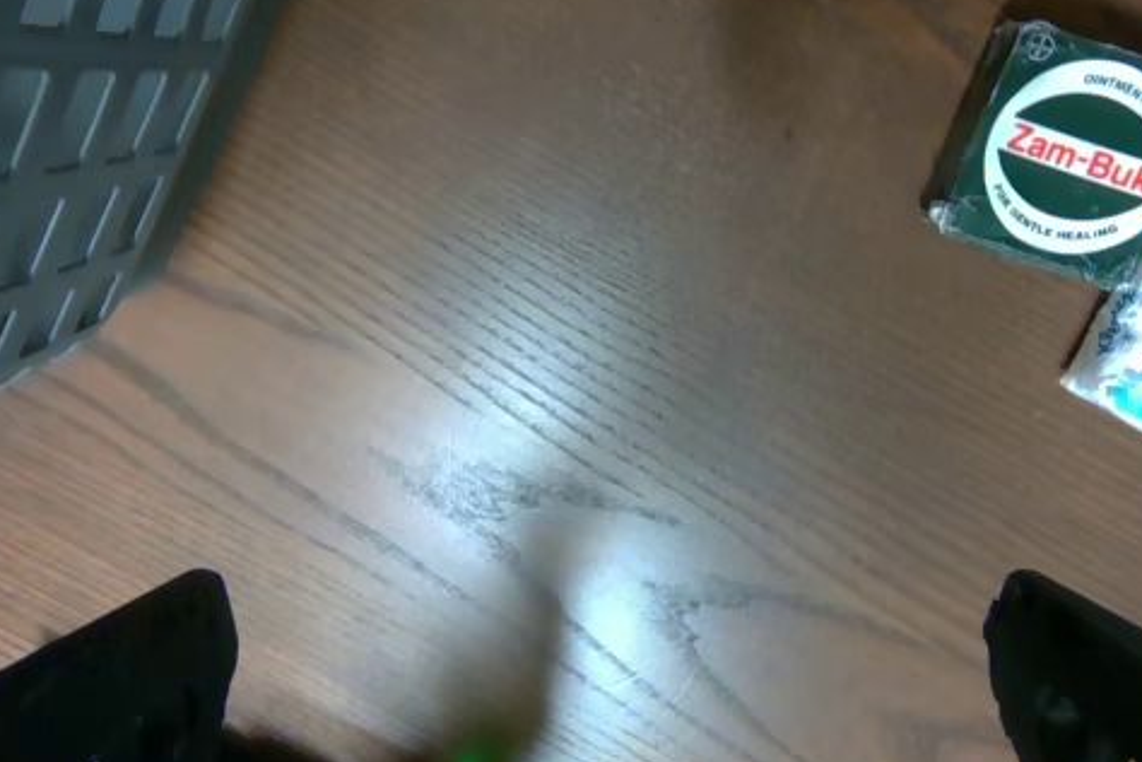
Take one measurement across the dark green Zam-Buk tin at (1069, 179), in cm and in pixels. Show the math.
Actual span ≈ 6.4 cm
Opposite edges: (1041, 263), (1115, 46)
Span in pixels = √((1115 - 1041)² + (263 - 46)²) = 229 px
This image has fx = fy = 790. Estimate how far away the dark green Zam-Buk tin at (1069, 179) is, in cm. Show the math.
Distance from the camera = focal length × actual span / span in pixels = 790 × 6.4 / 229 = 22.1 cm
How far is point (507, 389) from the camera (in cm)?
29.8
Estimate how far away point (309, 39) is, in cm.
27.5
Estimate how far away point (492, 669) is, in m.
0.33
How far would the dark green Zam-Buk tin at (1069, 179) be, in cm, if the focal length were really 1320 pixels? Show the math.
Distance from the camera = focal length × actual span / span in pixels = 1320 × 6.4 / 229 = 36.9 cm
